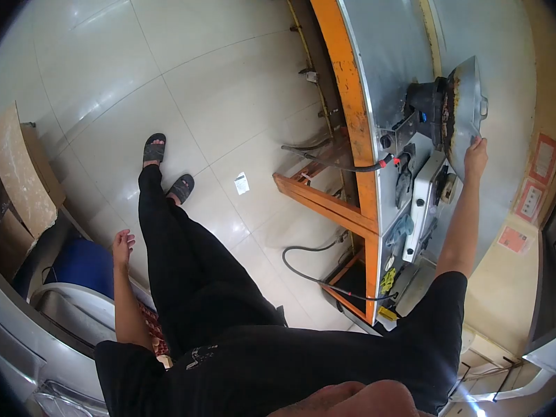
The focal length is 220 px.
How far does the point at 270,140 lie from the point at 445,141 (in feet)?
3.402

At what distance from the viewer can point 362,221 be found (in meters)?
0.924

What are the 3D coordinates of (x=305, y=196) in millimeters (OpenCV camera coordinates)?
(159, -70, 1236)

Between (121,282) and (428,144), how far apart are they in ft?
4.705

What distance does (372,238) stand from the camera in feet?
3.134

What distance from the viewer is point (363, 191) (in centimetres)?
81.4

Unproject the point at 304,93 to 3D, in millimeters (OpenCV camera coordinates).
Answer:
(182, -807, 1341)

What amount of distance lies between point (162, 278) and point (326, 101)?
155.8 cm

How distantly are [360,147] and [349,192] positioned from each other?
55.23 inches

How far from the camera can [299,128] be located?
1.425 m

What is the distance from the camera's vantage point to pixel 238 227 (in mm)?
1437

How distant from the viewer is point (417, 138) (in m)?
0.827

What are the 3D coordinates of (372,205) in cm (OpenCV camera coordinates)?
(38.3, -1.0, 81.3)

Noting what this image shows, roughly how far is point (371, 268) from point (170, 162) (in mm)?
1255

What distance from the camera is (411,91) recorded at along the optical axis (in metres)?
0.695

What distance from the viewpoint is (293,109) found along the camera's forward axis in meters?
1.350

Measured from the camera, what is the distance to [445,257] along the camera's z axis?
31.4 cm
